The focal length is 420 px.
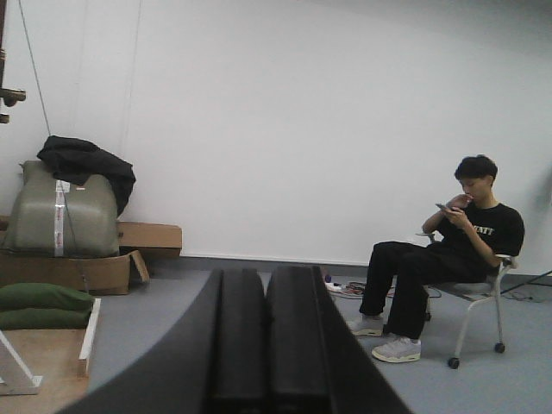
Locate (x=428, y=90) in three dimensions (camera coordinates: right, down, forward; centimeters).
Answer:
(139.6, -83.6, 369.6)

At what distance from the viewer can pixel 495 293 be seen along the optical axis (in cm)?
247.7

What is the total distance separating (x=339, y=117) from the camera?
11.495 feet

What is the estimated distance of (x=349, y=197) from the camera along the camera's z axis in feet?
11.893

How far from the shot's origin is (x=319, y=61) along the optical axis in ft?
11.146

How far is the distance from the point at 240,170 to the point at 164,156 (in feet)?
1.918

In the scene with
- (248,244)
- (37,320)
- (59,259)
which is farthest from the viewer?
(248,244)

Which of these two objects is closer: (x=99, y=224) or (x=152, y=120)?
(x=99, y=224)

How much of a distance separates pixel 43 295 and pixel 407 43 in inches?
126.76

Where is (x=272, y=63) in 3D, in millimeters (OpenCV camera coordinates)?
(46, -961, 3294)

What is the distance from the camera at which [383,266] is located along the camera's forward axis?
8.060 ft

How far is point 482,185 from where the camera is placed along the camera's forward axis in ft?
8.132

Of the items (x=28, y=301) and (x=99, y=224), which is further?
(x=99, y=224)

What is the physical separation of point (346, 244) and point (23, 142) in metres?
2.581

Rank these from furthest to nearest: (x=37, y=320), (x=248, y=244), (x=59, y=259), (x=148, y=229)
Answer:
(x=248, y=244)
(x=148, y=229)
(x=59, y=259)
(x=37, y=320)

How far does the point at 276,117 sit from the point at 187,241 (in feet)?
3.910

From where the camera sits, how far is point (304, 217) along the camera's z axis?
3536mm

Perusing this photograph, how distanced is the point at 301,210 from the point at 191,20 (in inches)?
66.22

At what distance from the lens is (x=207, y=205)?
3.294 meters

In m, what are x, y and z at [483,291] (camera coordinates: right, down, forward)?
(1.215, 0.578, 2.405)

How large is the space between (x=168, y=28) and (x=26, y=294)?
1.986 meters

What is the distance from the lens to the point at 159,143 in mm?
3140

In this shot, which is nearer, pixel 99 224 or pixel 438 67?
pixel 99 224
